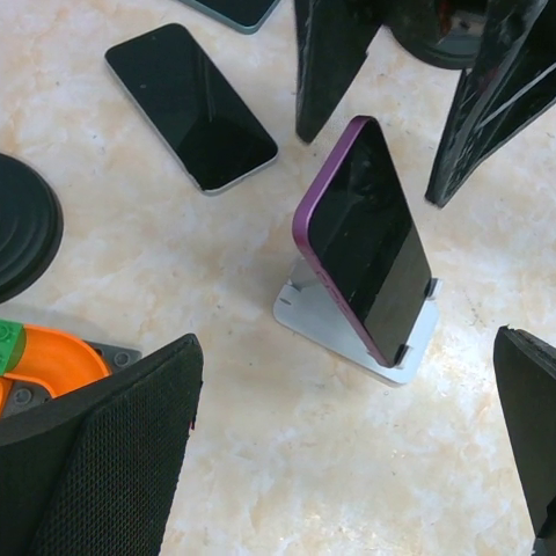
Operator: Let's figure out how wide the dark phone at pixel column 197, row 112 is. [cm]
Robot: 6.8
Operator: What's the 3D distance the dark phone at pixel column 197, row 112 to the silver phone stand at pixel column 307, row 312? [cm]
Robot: 17.8
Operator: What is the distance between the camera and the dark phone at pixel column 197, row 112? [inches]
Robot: 15.2
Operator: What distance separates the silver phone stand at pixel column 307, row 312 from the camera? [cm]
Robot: 35.5
